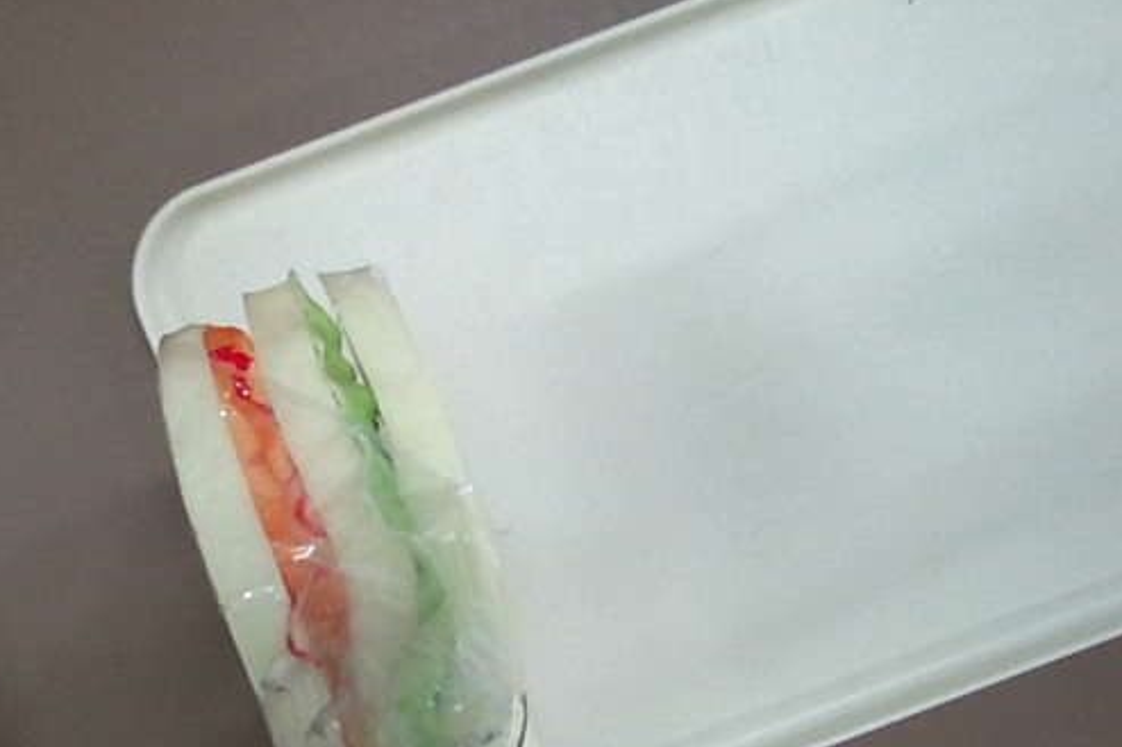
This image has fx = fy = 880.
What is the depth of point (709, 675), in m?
0.333
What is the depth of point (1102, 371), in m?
0.324
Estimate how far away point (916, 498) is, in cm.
32.7
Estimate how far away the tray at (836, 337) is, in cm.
32.3
